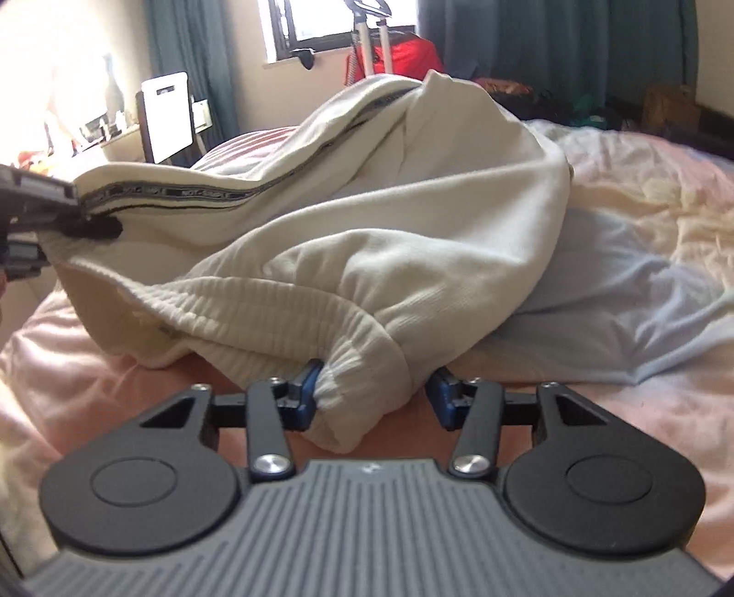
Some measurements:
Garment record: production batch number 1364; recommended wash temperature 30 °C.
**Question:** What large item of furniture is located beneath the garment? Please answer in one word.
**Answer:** Bed

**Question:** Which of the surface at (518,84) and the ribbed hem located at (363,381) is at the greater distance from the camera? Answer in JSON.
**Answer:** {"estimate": "surface at (518,84)"}

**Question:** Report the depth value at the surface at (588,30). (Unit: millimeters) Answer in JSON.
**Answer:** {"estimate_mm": 1022}

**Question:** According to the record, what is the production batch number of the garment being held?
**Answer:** Batch number 1364

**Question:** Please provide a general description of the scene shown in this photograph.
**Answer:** A gripper with two dark fingers holds a bunched part of a cream-coloured garment above a bed covered with rumpled, multicoloured fabric. Another dark gripper at the left edge appears to hold a different part of the garment. A window, blue-grey curtains and a bright red item are visible in the background.

